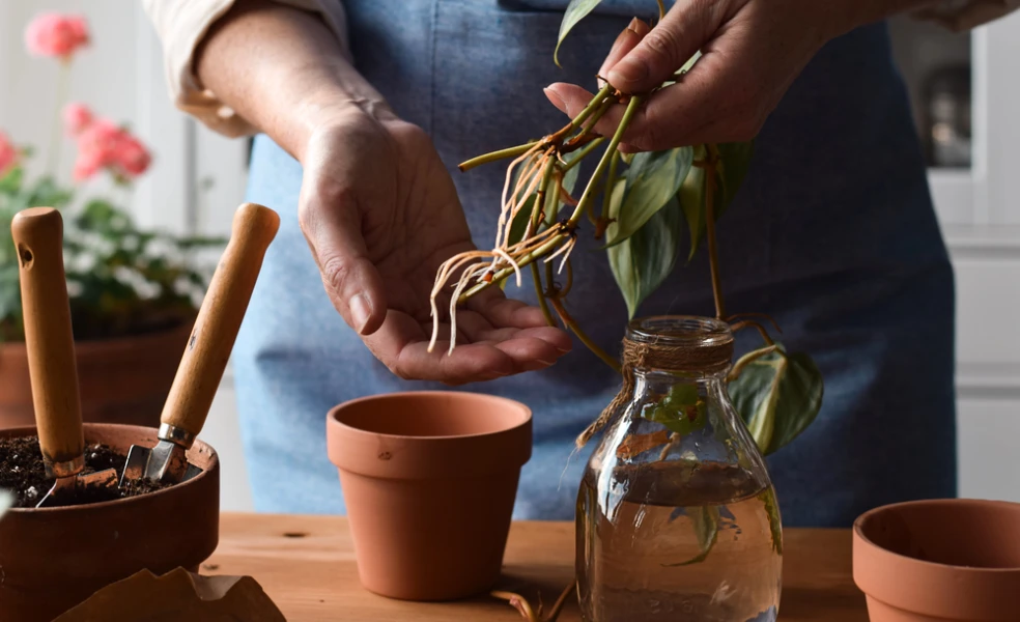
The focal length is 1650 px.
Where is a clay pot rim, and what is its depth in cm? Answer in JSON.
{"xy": [429, 395], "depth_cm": 90.2}
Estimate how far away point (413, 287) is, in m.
0.89
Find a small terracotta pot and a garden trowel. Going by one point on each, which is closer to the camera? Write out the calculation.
Small terracotta pot: pixel (430, 487), depth ≈ 83.0 cm
Garden trowel: pixel (52, 352), depth ≈ 75.1 cm
Comparison: 75.1 < 83.0
Closer to the camera: garden trowel
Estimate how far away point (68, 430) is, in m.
0.76
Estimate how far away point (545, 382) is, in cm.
111.7
